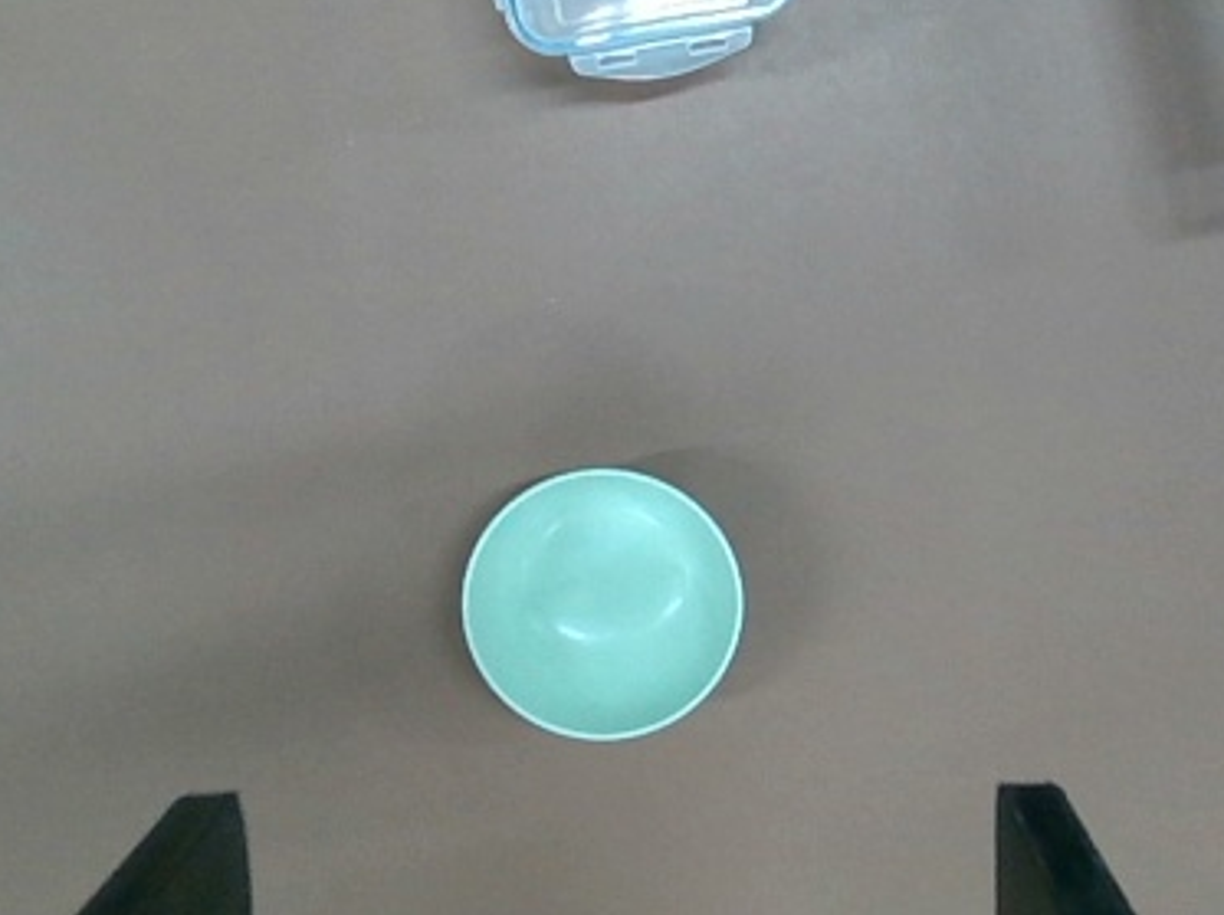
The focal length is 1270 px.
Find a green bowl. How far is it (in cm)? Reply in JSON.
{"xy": [602, 582], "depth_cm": 65.0}
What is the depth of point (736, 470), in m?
0.65
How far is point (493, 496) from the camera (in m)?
0.65
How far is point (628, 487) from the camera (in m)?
0.64
